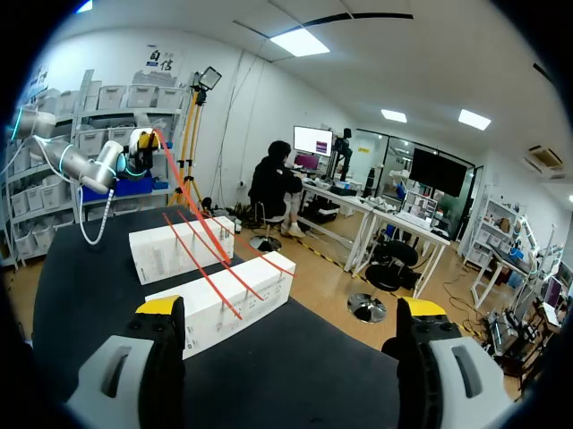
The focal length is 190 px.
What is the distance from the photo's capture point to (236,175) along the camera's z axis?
9.521ft

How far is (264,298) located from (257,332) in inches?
2.87

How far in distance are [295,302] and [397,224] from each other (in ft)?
4.680

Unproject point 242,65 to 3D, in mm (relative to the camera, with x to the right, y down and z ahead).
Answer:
(-744, -2317, 2085)

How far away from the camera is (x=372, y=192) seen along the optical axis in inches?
218.06

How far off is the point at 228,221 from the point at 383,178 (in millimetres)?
5950

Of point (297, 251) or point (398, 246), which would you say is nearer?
point (398, 246)

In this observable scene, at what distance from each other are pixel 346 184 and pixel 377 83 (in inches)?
84.37

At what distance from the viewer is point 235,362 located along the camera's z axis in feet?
0.785

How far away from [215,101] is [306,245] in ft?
7.676

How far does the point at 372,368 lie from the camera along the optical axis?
0.825 feet

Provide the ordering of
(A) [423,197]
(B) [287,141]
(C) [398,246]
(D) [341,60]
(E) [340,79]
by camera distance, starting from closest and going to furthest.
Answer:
(C) [398,246]
(A) [423,197]
(D) [341,60]
(E) [340,79]
(B) [287,141]

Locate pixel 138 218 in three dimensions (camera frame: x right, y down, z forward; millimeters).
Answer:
(-626, -1, 586)

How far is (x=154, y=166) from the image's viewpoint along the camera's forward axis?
1.812 metres

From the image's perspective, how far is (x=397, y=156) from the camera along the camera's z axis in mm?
4988

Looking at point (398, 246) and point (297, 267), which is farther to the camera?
point (297, 267)

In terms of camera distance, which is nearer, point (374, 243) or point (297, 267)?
point (297, 267)

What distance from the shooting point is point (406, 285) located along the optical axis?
5.840 feet

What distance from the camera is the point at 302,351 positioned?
0.286 metres

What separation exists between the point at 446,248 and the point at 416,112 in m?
3.155

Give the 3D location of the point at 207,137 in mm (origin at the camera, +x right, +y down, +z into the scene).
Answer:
(-1158, -1124, 2246)

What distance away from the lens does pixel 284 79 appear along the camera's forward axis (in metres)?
2.765

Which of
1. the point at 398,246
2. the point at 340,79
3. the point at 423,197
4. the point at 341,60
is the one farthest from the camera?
the point at 340,79
